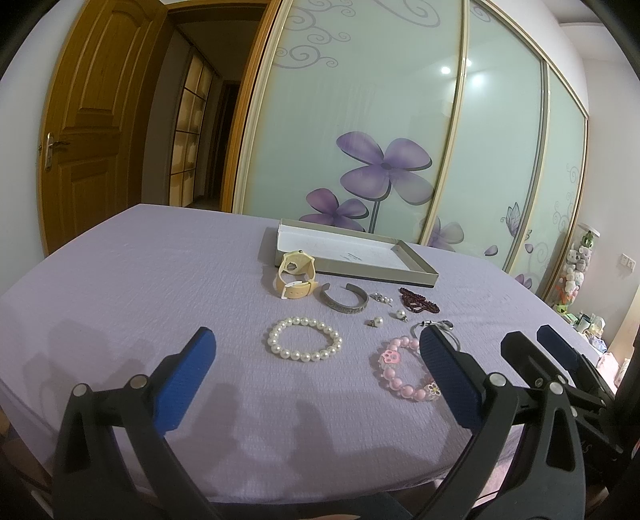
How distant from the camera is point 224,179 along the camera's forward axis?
0.860 m

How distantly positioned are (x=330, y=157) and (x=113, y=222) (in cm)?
77.4

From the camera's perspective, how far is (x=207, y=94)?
2.972 metres

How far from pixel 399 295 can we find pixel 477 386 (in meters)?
0.327

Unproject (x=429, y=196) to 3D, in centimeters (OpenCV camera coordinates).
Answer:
(49.7, -28.9, 100.9)

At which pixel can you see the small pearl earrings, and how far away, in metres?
(376, 321), 0.290 metres

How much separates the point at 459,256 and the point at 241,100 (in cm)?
95.0

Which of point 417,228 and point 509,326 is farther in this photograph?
point 417,228

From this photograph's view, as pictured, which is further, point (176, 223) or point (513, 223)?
point (513, 223)

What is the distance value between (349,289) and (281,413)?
0.735ft

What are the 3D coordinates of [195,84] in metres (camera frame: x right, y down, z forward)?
(-1.707, -2.407, 2.391)

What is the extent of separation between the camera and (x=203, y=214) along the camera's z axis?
1.847 ft

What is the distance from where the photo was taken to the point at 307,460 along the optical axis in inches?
5.05

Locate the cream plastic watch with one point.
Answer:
[295,280]

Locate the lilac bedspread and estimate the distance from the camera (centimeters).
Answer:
(132, 280), 26.0 centimeters

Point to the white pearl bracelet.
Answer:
[304,345]

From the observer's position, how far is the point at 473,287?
47.8cm

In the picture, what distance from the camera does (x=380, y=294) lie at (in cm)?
35.8

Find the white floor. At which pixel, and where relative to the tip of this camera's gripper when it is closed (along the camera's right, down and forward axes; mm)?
[338,251], offset (38, -54, 369)

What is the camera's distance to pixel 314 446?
0.463ft

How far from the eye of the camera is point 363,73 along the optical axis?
750 millimetres

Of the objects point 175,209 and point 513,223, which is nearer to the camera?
point 175,209

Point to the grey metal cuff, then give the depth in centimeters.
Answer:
(345, 301), 33.1 centimeters
